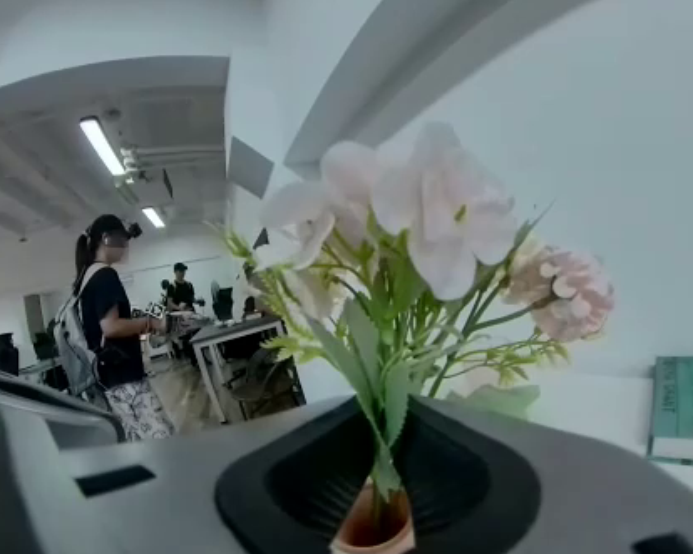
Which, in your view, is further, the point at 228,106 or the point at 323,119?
the point at 228,106

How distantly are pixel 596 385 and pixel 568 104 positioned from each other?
1.416 feet

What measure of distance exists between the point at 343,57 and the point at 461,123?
0.312m

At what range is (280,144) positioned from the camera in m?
0.944

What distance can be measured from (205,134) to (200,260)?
120.36 inches

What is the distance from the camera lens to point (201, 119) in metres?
2.568

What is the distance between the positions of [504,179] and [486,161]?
5.3 cm

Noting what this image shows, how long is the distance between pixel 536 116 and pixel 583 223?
7.45 inches

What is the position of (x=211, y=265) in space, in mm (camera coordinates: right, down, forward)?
(-2934, -240, 5244)

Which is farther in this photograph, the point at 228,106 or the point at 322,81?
the point at 228,106

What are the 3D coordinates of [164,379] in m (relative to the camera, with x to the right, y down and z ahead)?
(-2.821, 1.558, 3.389)

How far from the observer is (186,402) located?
244.8 centimetres

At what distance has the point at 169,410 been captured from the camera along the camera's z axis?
230.1 cm

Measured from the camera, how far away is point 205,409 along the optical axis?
2.241 metres

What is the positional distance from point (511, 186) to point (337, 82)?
50.3 cm

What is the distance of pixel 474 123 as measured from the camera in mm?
392

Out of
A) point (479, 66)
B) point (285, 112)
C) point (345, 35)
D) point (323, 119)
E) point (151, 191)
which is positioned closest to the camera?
point (479, 66)

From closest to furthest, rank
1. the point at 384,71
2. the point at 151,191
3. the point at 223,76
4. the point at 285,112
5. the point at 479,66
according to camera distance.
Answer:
the point at 479,66
the point at 384,71
the point at 285,112
the point at 223,76
the point at 151,191

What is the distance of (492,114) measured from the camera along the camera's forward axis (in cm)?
35.5

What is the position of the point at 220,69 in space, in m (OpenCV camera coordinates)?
(-0.681, -1.043, 1.015)

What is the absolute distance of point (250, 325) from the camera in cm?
225.8

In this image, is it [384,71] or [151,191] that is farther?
[151,191]

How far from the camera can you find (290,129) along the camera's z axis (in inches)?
32.12
